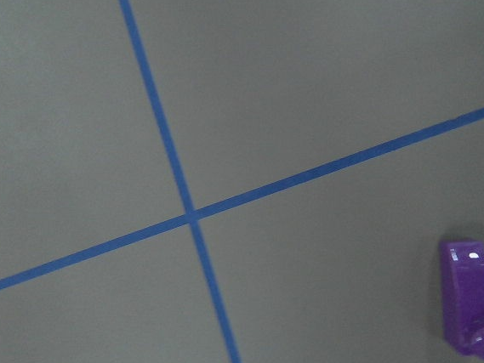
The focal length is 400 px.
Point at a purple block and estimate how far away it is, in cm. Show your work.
Position in the image: (472, 333)
Edges: (466, 240), (474, 354)
Span in the image = √((474 - 466)² + (354 - 240)²) = 114 px
Physical span ≈ 9.9 cm
Depth = focal length × physical span / span in the image = 400 × 9.9 / 114 = 34.7 cm
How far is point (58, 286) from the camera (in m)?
0.41
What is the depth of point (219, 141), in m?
0.40
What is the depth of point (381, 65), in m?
0.39
